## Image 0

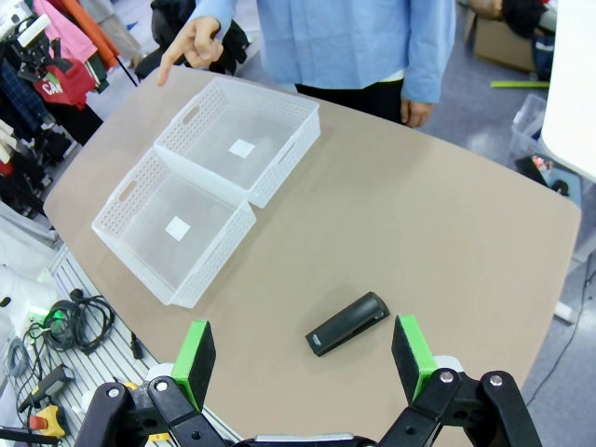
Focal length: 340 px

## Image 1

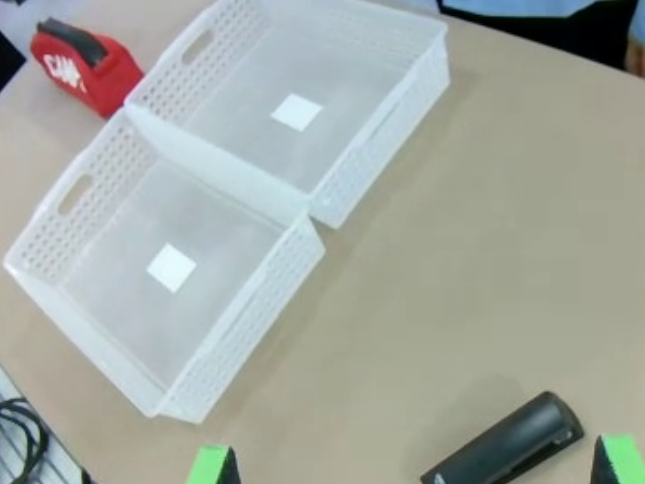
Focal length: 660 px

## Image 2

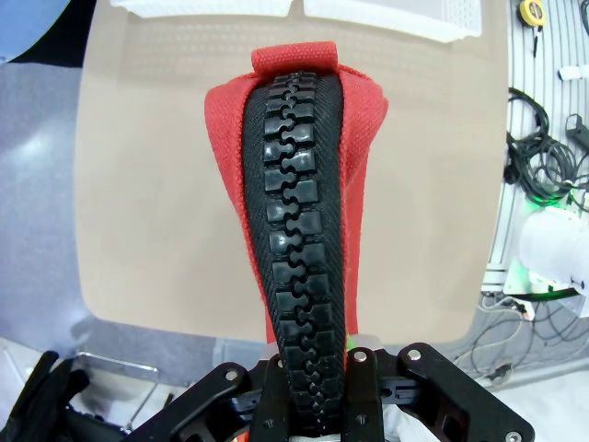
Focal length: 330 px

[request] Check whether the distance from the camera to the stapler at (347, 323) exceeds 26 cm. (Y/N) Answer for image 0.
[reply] Y
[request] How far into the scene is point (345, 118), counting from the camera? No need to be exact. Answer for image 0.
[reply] The depth is 64 cm.
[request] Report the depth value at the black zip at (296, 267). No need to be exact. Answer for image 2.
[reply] 8 cm from the camera.
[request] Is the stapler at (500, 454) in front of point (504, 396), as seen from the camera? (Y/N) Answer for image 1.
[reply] Y
